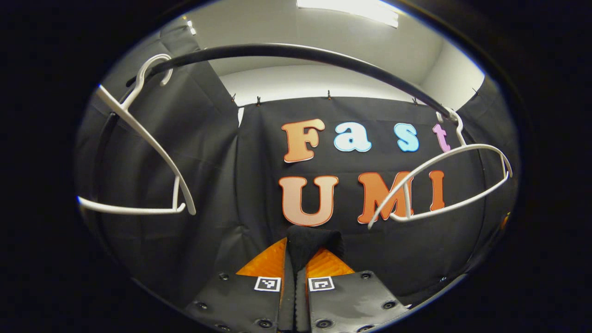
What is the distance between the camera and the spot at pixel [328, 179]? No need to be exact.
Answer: About 74 centimetres.
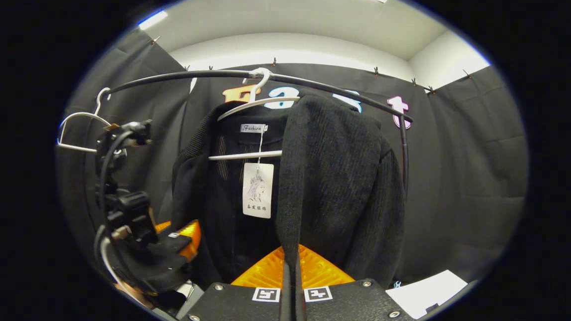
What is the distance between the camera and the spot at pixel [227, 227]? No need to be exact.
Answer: About 25 centimetres.
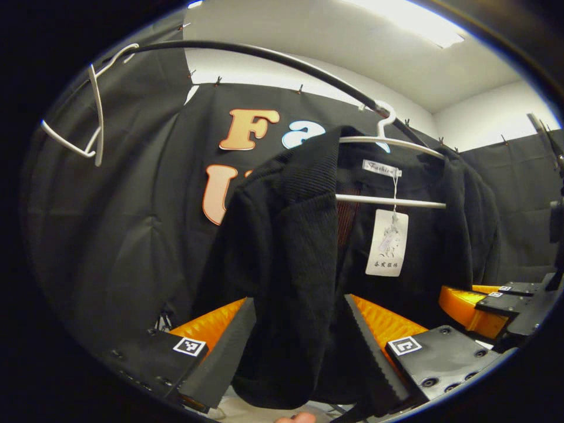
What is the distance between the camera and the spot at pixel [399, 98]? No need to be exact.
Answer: About 141 centimetres.
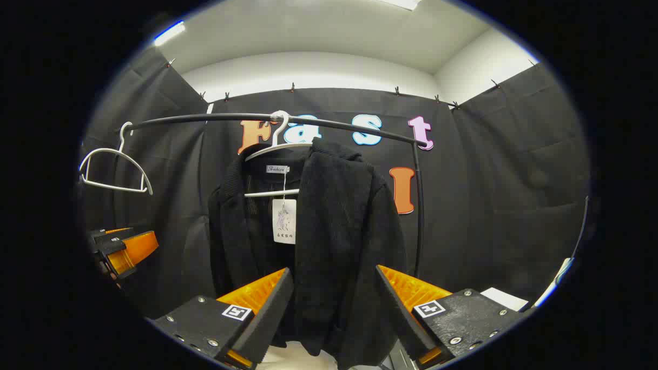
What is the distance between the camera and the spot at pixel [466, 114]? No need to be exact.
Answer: About 97 centimetres.
